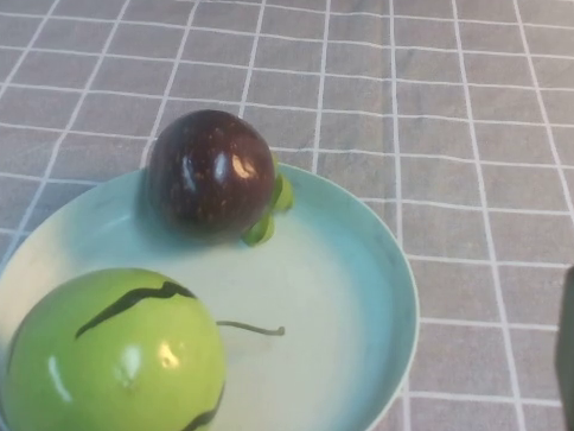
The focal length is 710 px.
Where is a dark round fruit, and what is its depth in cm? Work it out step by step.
Location: (209, 175)
Edge pixels: (201, 237), (220, 110)
Size in the image = √((220 - 201)² + (237 - 110)²) = 128 px
True size ≈ 6.3 cm
Depth = focal length · true size / size in the image = 710 · 6.3 / 128 = 34.9 cm
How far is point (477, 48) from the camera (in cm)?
54.0
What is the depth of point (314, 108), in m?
0.47
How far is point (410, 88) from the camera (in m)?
0.49
